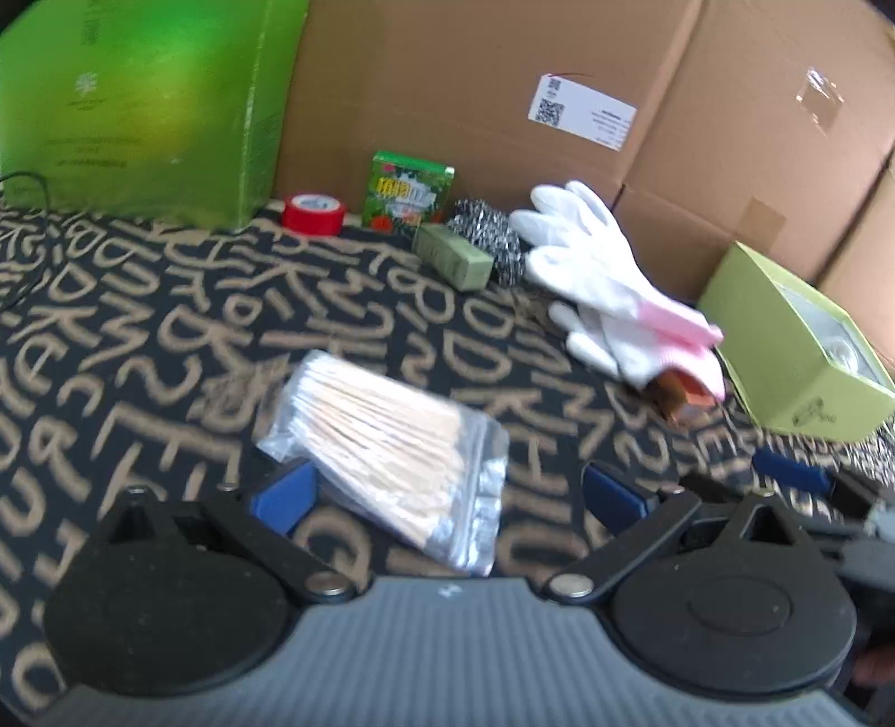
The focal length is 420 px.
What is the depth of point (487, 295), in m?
0.276
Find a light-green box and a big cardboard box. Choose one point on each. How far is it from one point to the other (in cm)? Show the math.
Light-green box: at (461, 263), depth ~ 25.9 cm
Big cardboard box: at (430, 79), depth ~ 24.2 cm
Gap across the image ~ 13.8 cm
Depth gap = 25.9 - 24.2 = 1.7 cm
Straight-line distance = sqrt(gap across the image**2 + depth gap**2) = sqrt(13.8**2 + 1.7**2) = 13.9 cm
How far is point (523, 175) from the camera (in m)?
0.298
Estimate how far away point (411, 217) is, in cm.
30.4
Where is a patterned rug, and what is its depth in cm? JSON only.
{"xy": [147, 359], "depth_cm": 15.8}
